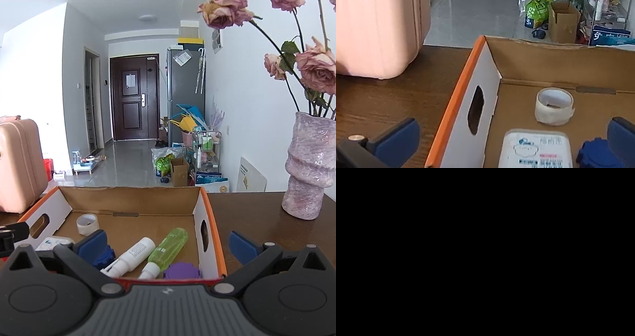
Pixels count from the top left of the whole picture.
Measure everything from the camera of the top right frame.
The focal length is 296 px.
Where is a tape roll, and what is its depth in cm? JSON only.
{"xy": [554, 106], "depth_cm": 34.6}
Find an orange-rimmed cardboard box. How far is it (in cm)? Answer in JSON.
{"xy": [595, 69], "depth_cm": 38.6}
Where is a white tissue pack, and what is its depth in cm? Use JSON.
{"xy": [536, 158], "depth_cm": 23.0}
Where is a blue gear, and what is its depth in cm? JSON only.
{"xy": [599, 160], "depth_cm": 26.3}
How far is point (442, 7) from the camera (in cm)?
287.9
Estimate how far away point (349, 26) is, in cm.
33.4
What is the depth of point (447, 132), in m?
0.219
